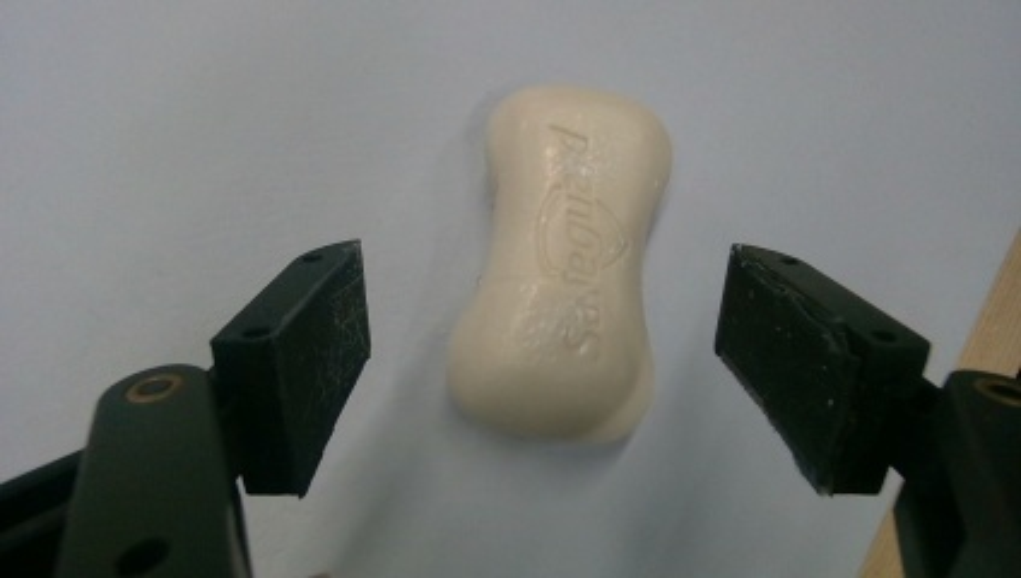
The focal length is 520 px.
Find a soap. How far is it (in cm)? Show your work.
Position in the image: (559, 258)
Opposite edges: (544, 439), (572, 86)
Size in the image = √((572 − 544)² + (439 − 86)²) = 354 px
Actual size ≈ 8.9 cm
Depth = focal length × actual size / size in the image = 520 × 8.9 / 354 = 13.1 cm
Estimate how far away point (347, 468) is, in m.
0.136
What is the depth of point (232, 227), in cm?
15.0
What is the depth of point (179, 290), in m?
0.144
